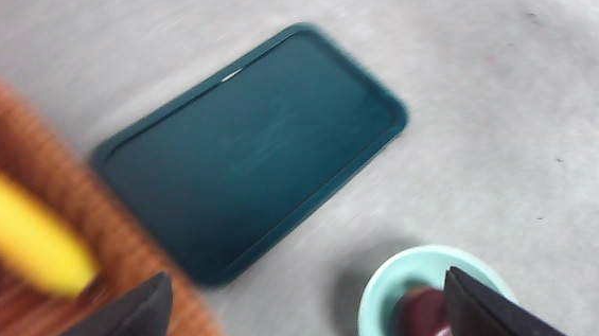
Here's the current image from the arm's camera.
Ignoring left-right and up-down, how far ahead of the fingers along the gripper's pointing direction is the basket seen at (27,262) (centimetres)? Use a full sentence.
The along-axis distance from the fingertips to the basket seen at (27,262) works out to 17.4 centimetres.
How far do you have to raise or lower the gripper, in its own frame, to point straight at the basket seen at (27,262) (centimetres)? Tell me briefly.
It's 10.0 centimetres down.
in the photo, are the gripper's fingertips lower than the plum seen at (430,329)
No.
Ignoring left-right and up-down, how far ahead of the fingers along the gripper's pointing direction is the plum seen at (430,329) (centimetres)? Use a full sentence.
The along-axis distance from the fingertips to the plum seen at (430,329) works out to 17.5 centimetres.
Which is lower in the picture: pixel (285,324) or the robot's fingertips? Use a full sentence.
Pixel (285,324) is lower in the picture.
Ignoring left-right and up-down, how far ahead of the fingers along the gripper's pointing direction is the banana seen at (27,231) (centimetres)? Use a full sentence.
The along-axis distance from the fingertips to the banana seen at (27,231) works out to 18.5 centimetres.
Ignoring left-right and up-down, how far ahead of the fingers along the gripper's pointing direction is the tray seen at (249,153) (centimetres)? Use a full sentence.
The along-axis distance from the fingertips to the tray seen at (249,153) works out to 30.7 centimetres.
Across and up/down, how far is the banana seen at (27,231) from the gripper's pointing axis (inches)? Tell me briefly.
The gripper should go 7.5 inches left and 3.3 inches down.
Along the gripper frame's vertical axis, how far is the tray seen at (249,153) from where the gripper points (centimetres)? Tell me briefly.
Move 6.9 centimetres down.
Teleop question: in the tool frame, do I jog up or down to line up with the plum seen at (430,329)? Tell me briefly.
It's down.
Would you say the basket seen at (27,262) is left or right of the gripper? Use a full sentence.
Relative to the end effector, the basket seen at (27,262) falls on the left.
